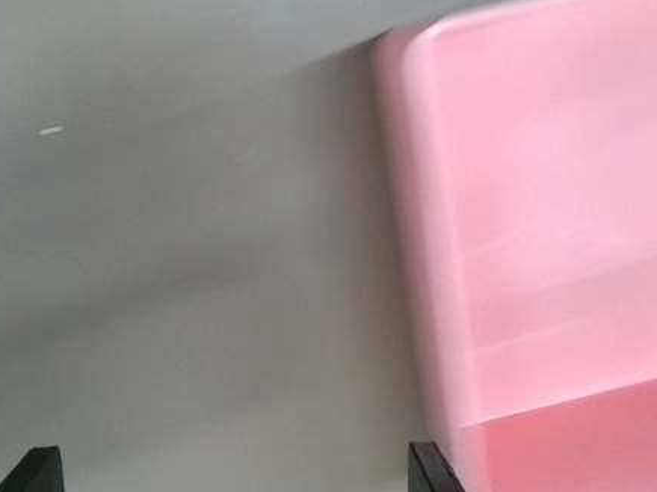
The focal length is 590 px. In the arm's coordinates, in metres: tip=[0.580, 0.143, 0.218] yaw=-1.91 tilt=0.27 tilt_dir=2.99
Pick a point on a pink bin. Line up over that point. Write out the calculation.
Pink bin: at (571, 126)
Spot straight below the gripper: (235, 206)
Gap right in the picture ≈ 0.213 m
Gap up in the picture ≈ 0.045 m
Picture right, in the arm's axes = (cos(yaw), sin(yaw)) = (cos(-1.91), sin(-1.91)) = (-0.333, -0.943)
Picture up, in the arm's axes = (-sin(yaw), cos(yaw)) = (0.943, -0.333)
Move = gap right * picture right + gap up * picture up = 0.213 * (-0.333, -0.943) + 0.045 * (0.943, -0.333) = (-0.028, -0.216) m
Target = tip + move = (0.580, 0.143) + (-0.028, -0.216) = (0.552, -0.073) m
Distance to move = sqrt((-0.028)^2 + (-0.216)^2) = 0.218 m
Lined up already (within 0.02 m)? 0.218 >= 0.02, so no
